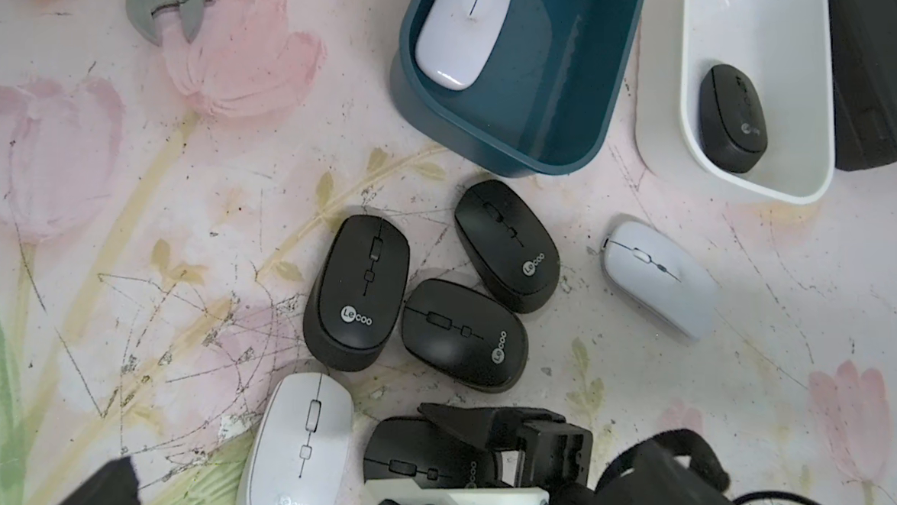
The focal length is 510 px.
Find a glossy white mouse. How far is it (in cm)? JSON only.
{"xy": [651, 268], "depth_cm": 41.0}
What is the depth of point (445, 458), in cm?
32.6
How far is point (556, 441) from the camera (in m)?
0.27
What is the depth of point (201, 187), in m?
0.34
